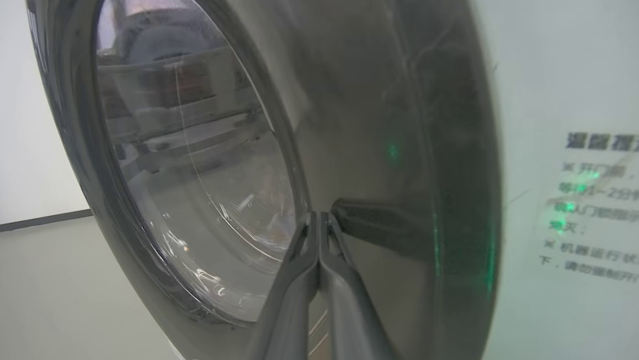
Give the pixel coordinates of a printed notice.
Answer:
(608,209)

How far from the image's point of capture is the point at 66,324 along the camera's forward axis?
62.9 centimetres

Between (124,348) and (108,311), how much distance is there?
0.508 feet

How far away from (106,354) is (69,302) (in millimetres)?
263

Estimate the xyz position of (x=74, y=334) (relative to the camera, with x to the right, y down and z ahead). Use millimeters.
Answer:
(-584, 369, 604)

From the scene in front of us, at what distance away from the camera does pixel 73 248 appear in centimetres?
90.9

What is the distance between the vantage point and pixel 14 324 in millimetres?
624

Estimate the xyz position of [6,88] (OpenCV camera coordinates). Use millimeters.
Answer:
(-1149, -336, 885)

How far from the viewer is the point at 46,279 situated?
2.552 feet

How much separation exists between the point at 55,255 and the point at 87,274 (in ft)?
0.71

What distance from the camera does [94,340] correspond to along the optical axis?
23.33 inches

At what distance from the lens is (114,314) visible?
66.2cm

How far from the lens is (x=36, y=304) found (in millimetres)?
689

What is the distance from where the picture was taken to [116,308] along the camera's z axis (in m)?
0.68
